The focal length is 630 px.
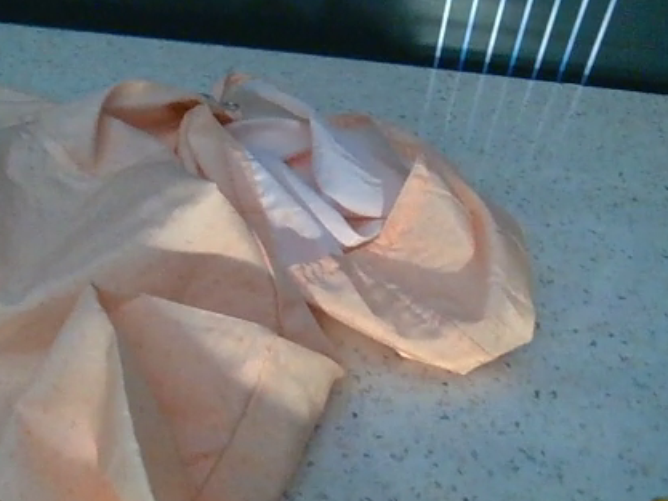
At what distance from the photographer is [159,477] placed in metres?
0.147

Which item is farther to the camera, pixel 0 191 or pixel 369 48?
pixel 369 48

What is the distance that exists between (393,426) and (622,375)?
10.0 cm

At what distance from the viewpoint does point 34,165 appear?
0.869 feet

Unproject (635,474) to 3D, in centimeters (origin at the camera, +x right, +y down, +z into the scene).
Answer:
(10.5, 7.8, 21.6)

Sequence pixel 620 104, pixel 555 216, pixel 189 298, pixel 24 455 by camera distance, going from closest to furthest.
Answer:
1. pixel 24 455
2. pixel 189 298
3. pixel 555 216
4. pixel 620 104

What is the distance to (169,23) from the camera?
47.8cm

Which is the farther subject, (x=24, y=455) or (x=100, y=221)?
(x=100, y=221)

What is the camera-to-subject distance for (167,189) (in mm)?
225

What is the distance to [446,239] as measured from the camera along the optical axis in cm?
25.4

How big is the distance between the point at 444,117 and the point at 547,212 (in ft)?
0.330

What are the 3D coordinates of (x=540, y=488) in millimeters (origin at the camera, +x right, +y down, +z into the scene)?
(70, 81, 208)

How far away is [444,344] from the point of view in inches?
9.04

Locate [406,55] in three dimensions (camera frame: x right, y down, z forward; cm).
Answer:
(5.3, -14.4, 48.0)

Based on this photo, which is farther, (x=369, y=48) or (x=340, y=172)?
(x=369, y=48)

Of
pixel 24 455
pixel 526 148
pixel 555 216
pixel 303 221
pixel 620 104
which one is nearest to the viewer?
pixel 24 455

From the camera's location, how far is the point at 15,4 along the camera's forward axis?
18.77 inches

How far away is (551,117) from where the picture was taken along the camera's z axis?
0.415m

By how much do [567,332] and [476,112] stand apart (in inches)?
7.38

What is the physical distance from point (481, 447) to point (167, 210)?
5.42 inches

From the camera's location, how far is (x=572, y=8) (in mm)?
451

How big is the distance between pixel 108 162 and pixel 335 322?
0.123 m

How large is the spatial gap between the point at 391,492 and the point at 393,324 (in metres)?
0.060
